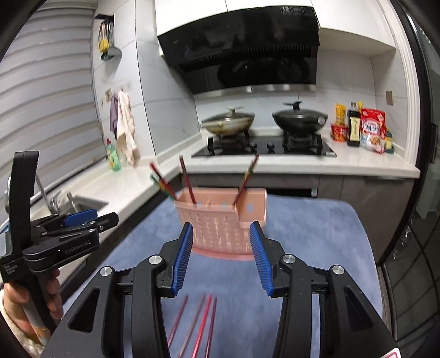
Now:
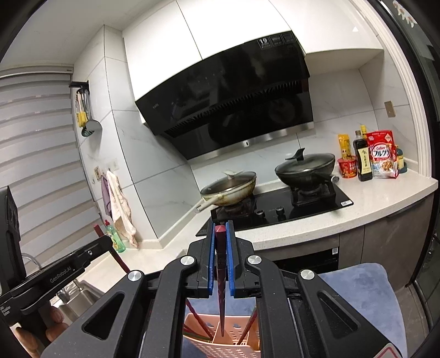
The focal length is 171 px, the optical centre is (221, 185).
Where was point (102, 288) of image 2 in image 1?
[95, 198]
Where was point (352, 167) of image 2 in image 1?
[343, 132]
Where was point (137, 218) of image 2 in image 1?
[139, 136]
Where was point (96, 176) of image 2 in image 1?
[106, 97]
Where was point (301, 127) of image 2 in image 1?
[303, 87]
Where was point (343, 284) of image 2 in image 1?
[319, 210]
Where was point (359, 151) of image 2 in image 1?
[351, 119]
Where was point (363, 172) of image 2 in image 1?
[351, 138]
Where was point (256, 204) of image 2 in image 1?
[249, 142]
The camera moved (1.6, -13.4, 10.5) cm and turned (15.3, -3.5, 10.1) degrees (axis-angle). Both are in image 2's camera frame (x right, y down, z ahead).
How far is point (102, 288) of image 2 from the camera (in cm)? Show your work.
Match in image 1: (95, 198)
Lens distortion: too large to triangulate
Estimated depth ≈ 52.7 cm
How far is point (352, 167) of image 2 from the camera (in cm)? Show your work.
Match in image 1: (343, 132)
Lens distortion: too large to triangulate
Estimated depth ≈ 75.9 cm
